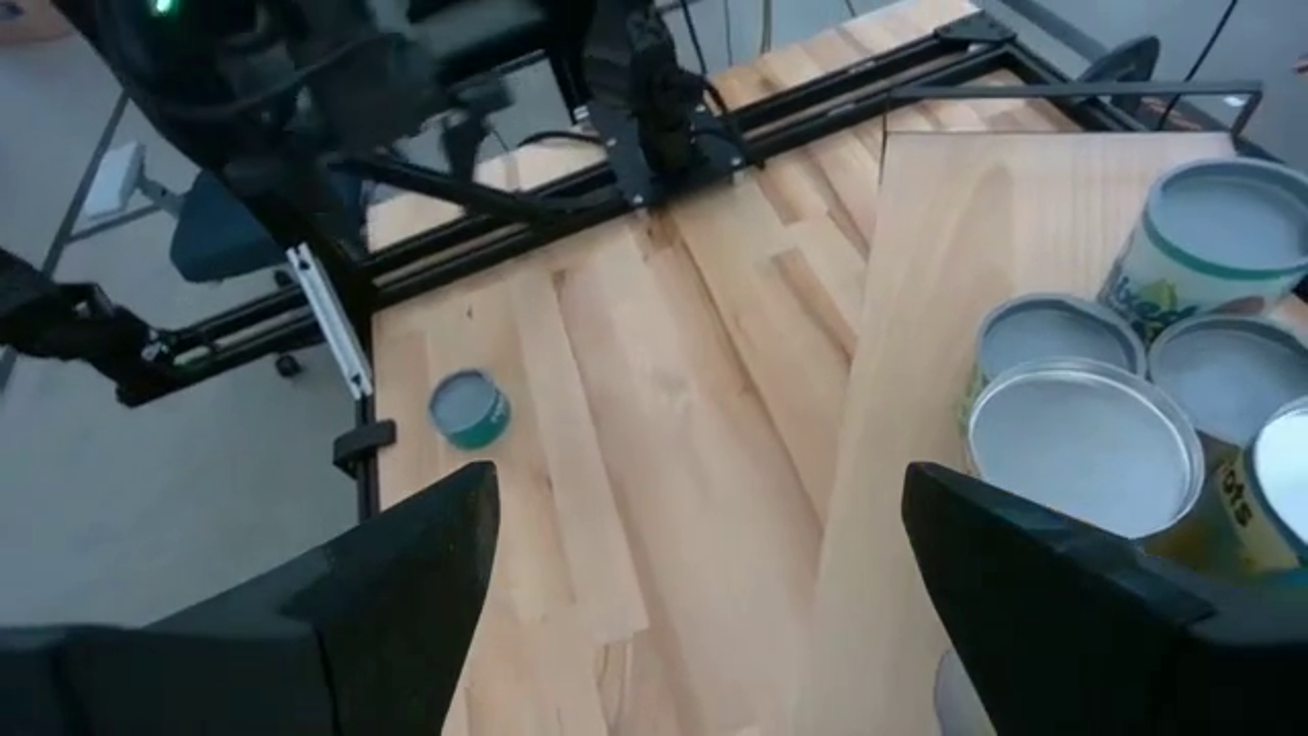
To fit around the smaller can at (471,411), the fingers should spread 2 in.
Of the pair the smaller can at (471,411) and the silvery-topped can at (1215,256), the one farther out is the smaller can.
